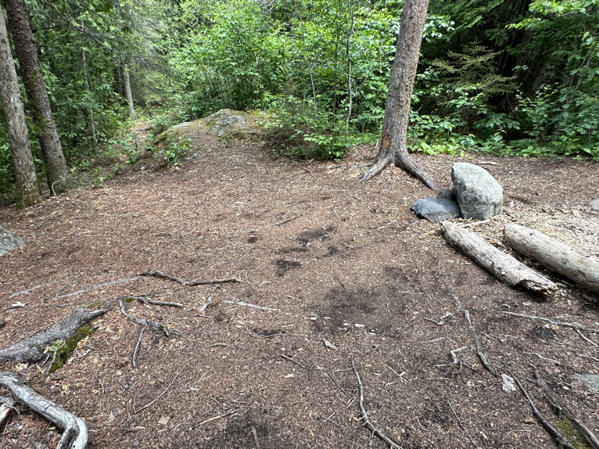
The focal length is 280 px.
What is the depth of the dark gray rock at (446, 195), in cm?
485.5
